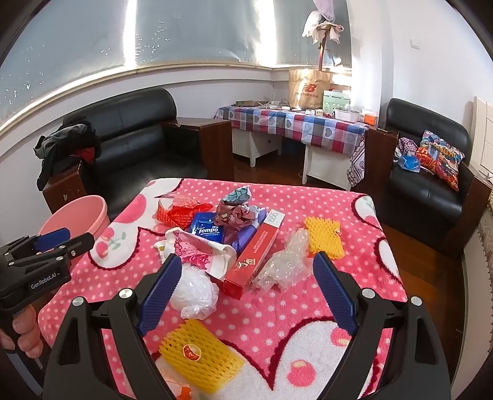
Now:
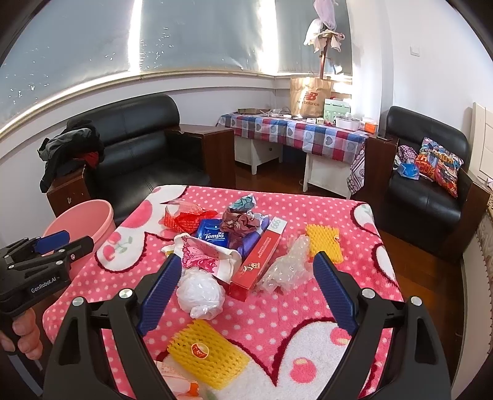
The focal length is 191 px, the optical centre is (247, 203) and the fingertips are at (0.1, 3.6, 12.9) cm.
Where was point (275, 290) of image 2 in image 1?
[272, 288]
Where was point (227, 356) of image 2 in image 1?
[220, 359]
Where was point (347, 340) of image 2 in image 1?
[347, 340]
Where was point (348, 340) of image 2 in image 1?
[348, 340]
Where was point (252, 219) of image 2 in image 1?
[247, 212]
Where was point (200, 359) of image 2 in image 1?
[192, 361]
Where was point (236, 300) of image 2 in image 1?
[231, 298]
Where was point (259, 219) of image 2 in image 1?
[255, 212]
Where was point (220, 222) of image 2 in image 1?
[214, 215]
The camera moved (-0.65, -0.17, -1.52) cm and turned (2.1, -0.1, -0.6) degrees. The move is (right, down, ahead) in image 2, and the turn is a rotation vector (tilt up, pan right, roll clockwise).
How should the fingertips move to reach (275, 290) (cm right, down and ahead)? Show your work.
In image 1: (272, 288)
Lens distortion: small
Corrected for the turn = (272, 288) rotated by (-2.1, 0.1, 0.6) degrees = (272, 297)
Shift in y = 297 - 290 = 7 px, too small to triangulate
Depth ~ 23.1 cm
Right of the camera ~ 3.7 cm
Down from the camera ~ 11.6 cm
Offset = (right, down, depth) - fingertips = (3.7, 11.6, 23.1) - (0.1, 3.6, 12.9) = (3.6, 8.0, 10.2) cm
Between the fingers? no
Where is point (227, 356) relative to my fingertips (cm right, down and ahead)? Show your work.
In image 1: (220, 359)
Lens distortion: noticeable, but triangulation still works here
Corrected for the turn = (220, 359) rotated by (-2.1, 0.1, 0.6) degrees = (218, 371)
Shift in y = 371 - 356 = 15 px
Pixels from centre = 371 - 203 = 168 px
Depth = (focal length * move down - pixels from centre * move ahead) / shift = (191 * (-0.17) - 168 * (-1.52)) / 15 = (-32.47 - (-255.36)) / 15 = 222.89 / 15 = 14.9 cm
Right of the camera ~ -2.1 cm
Down from the camera ~ 16.0 cm
Offset = (right, down, depth) - fingertips = (-2.1, 16.0, 14.9) - (0.1, 3.6, 12.9) = (-2.2, 12.4, 2.0) cm
Between the fingers? no
